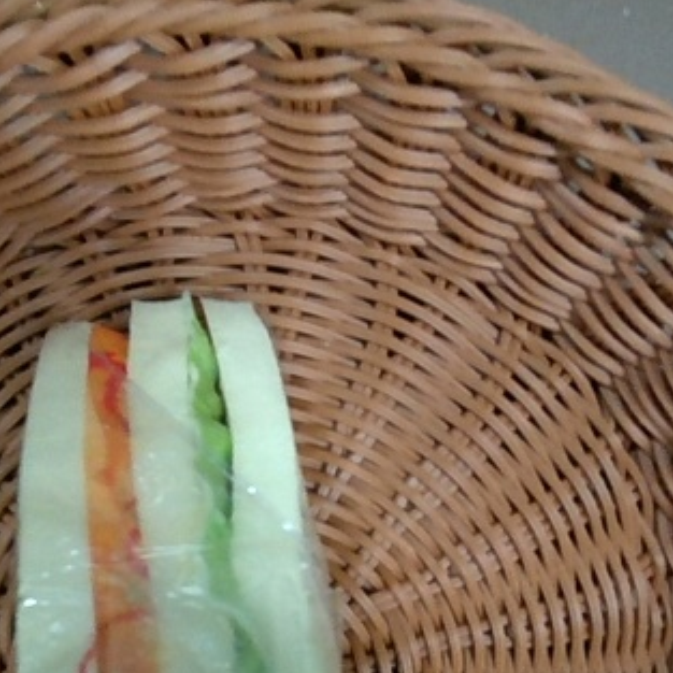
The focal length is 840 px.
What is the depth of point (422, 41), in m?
0.151
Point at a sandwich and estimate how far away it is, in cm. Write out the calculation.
Position in the image: (181, 661)
Edges: (16, 626), (334, 626)
Span in the image = 334 - 16 = 318 px
Physical span ~ 5.1 cm
Distance = focal length * physical span / span in the image = 840 * 5.1 / 318 = 13.5 cm
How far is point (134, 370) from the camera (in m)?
0.157
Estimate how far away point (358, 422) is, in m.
0.195
